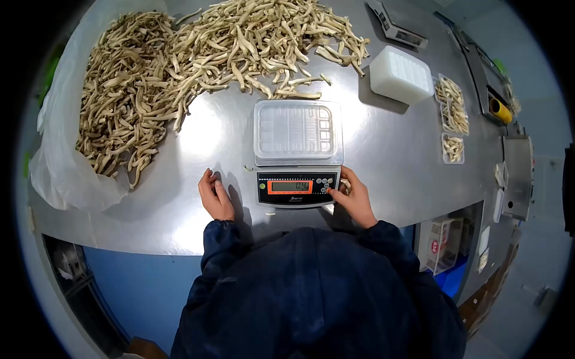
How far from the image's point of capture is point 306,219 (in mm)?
479

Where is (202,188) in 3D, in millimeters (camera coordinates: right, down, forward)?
(-219, -4, 389)

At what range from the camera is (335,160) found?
0.38 m

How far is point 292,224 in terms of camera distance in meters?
0.48

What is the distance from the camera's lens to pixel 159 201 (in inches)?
16.65

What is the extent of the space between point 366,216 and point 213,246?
1.111 ft

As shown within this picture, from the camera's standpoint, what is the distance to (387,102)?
0.47 m

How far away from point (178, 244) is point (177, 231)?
0.04m

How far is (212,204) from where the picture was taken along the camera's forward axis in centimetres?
39.1

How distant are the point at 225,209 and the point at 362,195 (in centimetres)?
30.8

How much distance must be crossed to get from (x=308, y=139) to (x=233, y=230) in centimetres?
25.9

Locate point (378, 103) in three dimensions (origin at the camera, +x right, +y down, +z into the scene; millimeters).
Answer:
(246, -263, 475)

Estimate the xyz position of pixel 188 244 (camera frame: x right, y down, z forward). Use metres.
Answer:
(-0.322, 0.160, 0.464)

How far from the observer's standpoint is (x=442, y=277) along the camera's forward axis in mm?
1177

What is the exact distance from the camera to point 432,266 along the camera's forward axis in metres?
1.21

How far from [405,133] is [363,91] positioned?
0.622ft

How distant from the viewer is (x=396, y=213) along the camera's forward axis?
50.5 centimetres
